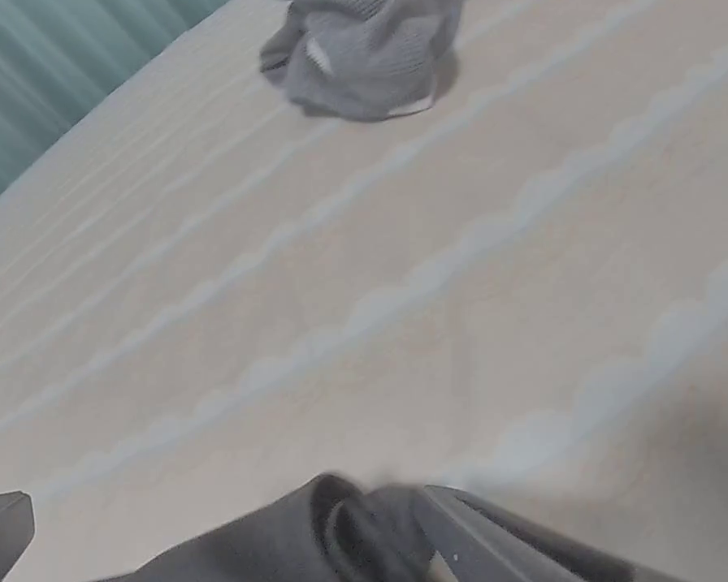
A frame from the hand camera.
**the depth at the surface at (526, 41)? Reply in plain English.**
Its depth is about 24.7 centimeters.

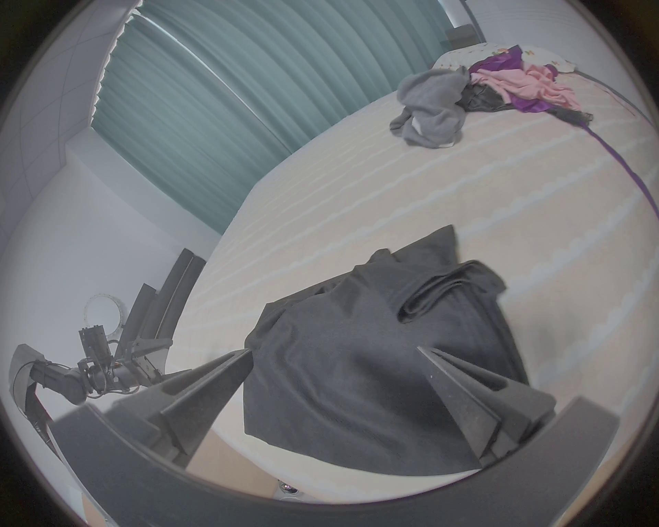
**the depth at the surface at (473, 145)? Reply in plain English.**
Its depth is about 21.0 centimeters.

